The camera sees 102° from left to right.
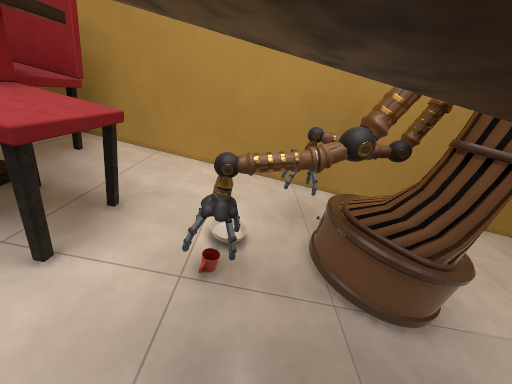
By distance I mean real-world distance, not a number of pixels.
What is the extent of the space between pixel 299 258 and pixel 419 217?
515 mm

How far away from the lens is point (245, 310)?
2.305 ft

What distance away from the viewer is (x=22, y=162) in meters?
0.531

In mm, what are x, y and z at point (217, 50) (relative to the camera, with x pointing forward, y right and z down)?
(1461, -271, -995)

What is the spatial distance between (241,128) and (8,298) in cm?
149.0

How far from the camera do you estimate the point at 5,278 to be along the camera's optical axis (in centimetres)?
60.4

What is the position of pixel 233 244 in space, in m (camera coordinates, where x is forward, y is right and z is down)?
(0.680, -0.074, 0.172)

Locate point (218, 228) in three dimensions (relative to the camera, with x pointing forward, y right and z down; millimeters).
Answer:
(1036, -187, 182)

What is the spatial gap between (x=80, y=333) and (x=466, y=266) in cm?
126.1

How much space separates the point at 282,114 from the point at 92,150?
141.4cm

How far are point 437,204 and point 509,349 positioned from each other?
752 millimetres

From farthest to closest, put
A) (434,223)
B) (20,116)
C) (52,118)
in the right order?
(434,223) → (52,118) → (20,116)

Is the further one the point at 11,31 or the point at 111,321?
the point at 11,31

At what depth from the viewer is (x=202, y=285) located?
745mm

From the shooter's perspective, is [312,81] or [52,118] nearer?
[52,118]

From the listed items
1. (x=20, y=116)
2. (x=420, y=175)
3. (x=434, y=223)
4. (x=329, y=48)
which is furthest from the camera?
(x=420, y=175)

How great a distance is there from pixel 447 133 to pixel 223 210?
2012 mm

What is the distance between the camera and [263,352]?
0.603 meters

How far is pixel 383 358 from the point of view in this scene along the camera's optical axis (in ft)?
2.218

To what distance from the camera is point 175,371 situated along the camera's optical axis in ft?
1.690

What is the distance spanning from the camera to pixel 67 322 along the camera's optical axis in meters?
0.548

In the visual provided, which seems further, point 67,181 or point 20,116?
point 67,181

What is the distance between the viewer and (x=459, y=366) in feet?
2.357
